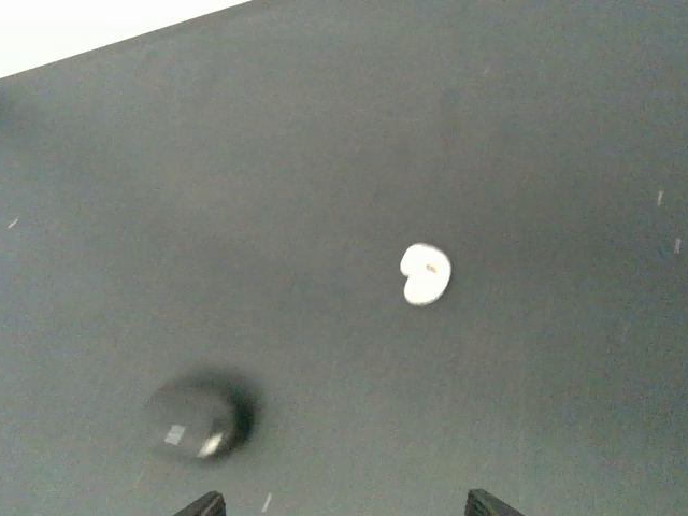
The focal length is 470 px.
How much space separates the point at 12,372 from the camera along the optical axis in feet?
1.176

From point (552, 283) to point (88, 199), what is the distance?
36.8cm

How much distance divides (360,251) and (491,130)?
0.325ft

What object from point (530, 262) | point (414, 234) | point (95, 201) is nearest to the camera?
point (530, 262)

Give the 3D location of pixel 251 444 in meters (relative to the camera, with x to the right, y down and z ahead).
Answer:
(-0.051, 0.103, 0.254)

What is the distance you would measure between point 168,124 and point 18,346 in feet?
0.714

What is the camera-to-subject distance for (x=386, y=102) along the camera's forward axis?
29.7 centimetres

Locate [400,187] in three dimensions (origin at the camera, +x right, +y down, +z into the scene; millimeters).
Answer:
(33, -41, 271)

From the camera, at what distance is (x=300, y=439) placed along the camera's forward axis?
0.800 ft

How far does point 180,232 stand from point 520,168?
0.757 ft

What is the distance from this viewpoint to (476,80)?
0.276 m

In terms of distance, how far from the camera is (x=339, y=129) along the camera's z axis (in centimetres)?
30.6

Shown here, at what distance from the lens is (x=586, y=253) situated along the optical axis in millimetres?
219

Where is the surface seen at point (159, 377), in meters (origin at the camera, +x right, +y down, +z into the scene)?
(-0.119, 0.077, 0.296)

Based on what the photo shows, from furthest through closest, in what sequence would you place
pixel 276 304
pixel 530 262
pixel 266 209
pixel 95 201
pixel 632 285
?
1. pixel 95 201
2. pixel 266 209
3. pixel 276 304
4. pixel 530 262
5. pixel 632 285

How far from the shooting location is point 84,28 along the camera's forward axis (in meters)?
0.463

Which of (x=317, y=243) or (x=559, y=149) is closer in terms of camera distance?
(x=559, y=149)

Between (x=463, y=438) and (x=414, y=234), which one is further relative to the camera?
(x=414, y=234)

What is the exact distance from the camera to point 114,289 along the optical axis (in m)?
0.342

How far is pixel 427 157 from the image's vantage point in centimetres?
27.1

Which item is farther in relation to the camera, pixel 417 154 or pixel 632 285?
pixel 417 154

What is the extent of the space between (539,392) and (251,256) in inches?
7.21
